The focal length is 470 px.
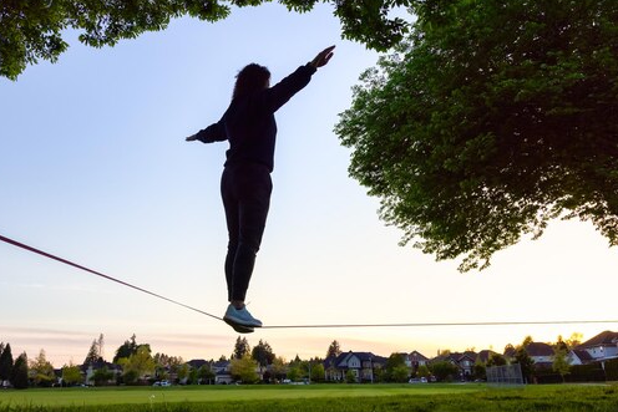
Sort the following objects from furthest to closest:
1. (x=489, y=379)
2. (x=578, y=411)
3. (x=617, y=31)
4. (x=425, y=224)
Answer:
(x=489, y=379)
(x=425, y=224)
(x=617, y=31)
(x=578, y=411)

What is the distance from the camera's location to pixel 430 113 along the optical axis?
13.8 meters

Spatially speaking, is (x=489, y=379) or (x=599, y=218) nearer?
(x=599, y=218)

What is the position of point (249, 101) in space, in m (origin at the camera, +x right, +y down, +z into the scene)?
(-0.59, -1.03, 4.55)

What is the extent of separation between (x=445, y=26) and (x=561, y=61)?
249 inches

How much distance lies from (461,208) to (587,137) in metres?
3.81

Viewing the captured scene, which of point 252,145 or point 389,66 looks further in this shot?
point 389,66

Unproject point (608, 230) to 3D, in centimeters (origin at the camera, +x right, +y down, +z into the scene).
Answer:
(1088, 91, 1783)

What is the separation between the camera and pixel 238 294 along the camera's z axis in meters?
4.31

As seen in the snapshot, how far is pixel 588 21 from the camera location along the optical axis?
12855 mm

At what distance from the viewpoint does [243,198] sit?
4293mm

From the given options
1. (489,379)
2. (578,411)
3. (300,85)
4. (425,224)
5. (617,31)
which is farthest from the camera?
(489,379)

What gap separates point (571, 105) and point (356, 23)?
24.1ft

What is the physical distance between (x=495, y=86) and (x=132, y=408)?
11008mm

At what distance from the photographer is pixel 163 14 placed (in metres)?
8.41

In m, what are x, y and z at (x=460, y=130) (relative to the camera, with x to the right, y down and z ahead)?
(4.05, -2.05, 12.90)

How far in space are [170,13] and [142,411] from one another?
6.71 metres

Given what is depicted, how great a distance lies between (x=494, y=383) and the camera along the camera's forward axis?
1374 inches

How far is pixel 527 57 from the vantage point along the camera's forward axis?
13237mm

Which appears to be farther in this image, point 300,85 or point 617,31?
point 617,31

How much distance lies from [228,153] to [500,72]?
10.3 metres

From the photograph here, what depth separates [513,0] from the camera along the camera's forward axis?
516 inches

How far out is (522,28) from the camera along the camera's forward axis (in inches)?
515
